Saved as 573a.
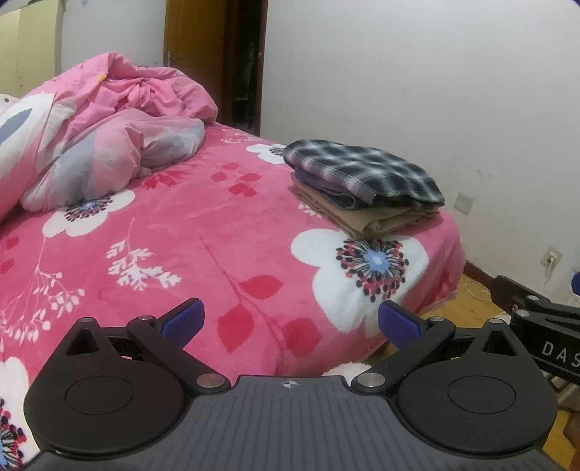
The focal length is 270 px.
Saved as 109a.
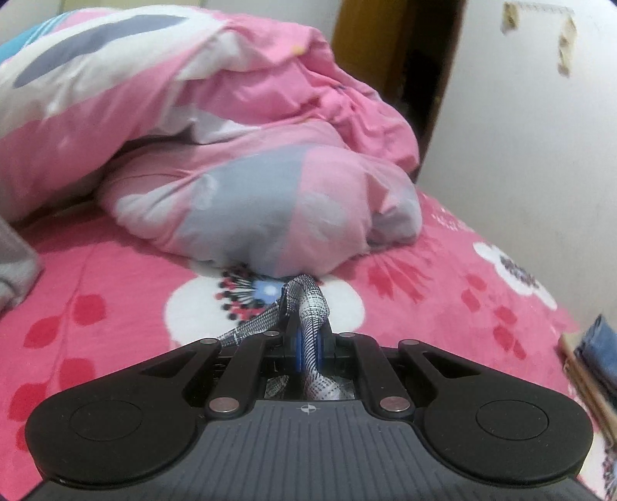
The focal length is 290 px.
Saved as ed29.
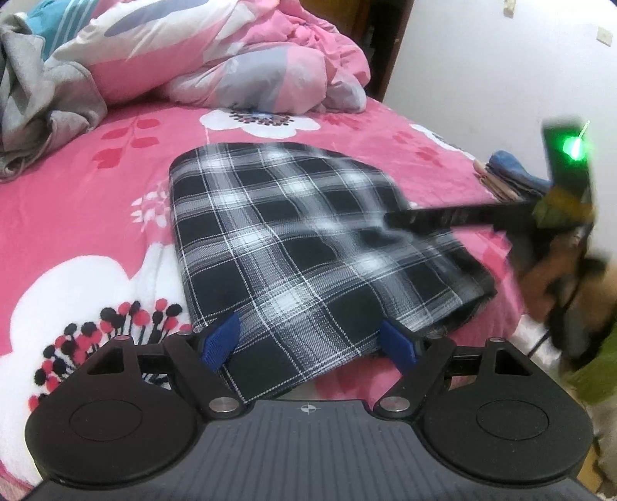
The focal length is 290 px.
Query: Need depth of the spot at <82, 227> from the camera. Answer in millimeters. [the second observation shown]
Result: around 348 mm
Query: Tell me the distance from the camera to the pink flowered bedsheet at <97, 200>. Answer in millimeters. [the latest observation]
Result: around 235 mm
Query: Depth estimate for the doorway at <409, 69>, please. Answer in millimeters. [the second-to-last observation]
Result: around 1940 mm
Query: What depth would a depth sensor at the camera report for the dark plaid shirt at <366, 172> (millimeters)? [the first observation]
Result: around 400 mm
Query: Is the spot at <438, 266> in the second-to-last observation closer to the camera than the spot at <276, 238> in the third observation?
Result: no
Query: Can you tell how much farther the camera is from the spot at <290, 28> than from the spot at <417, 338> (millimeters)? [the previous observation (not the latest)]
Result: around 201 mm
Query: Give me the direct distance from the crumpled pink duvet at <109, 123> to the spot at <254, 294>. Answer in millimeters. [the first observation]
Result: around 578 mm
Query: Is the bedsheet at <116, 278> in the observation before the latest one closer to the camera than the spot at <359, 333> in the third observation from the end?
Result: yes
